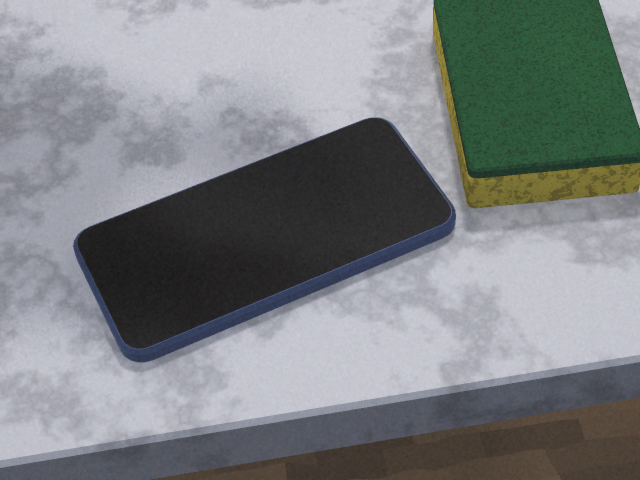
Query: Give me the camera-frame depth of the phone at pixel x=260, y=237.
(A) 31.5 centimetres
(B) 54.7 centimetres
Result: B
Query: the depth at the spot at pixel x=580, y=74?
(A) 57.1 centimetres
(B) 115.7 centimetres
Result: A
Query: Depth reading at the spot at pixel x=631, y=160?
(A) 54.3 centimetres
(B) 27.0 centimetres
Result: A
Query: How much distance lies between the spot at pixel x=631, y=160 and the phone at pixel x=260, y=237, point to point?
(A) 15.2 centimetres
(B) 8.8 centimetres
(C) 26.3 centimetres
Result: A
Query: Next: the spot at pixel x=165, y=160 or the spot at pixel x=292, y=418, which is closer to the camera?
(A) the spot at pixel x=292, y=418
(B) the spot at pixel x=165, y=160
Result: A
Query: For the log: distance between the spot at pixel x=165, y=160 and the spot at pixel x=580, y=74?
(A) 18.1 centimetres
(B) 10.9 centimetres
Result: A
